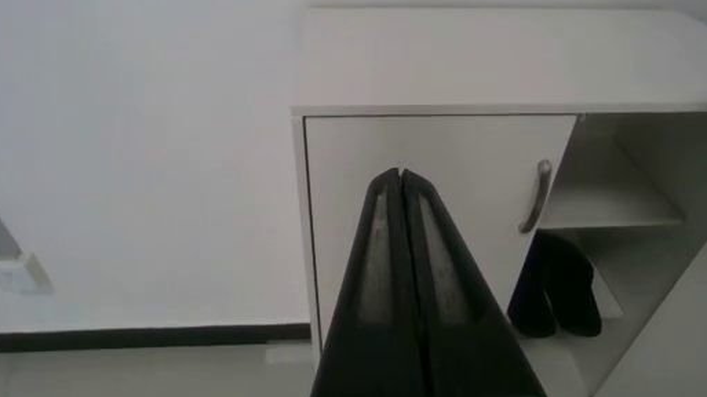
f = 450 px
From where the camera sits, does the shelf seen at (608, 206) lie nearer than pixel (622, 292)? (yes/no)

yes

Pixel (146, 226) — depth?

The depth is 32.3 inches.

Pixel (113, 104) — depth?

Looks like 26.1 inches.

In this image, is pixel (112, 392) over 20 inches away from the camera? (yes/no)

yes

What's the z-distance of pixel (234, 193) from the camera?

It's roughly 30.7 inches from the lens.

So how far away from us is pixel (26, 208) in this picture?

About 30.7 inches.

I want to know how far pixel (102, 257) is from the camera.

Roughly 34.0 inches from the viewpoint.

